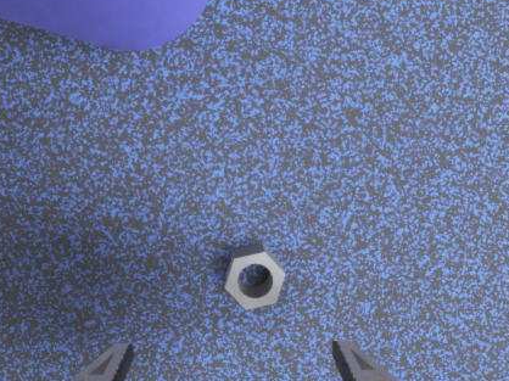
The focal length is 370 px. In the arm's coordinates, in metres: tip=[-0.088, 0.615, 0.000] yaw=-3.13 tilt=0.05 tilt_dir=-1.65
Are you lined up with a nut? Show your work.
Nut: pixel (259, 291)
Spot straight below the gripper: (233, 304)
Offset right in the picture ≈ 0.010 m
Offset up in the picture ≈ 0.007 m
Picture right, in the arm's axes = (cos(yaw), sin(yaw)) = (cos(-3.13), sin(-3.13)) = (-1.000, -0.012)
Picture up, in the arm's axes = (-sin(yaw), cos(yaw)) = (0.012, -1.000)
Move = offset right · picture right + offset up · picture up = 0.010 · (-1.000, -0.012) + 0.007 · (0.012, -1.000) = (-0.010, -0.007) m
New position = tip + move = (-0.088, 0.615) + (-0.010, -0.007) = (-0.098, 0.608) m
Distance to move = √((-0.010)² + (-0.007)²) = 0.012 m
Lined up (within 0.02 m)? 0.012 < 0.02, so yes
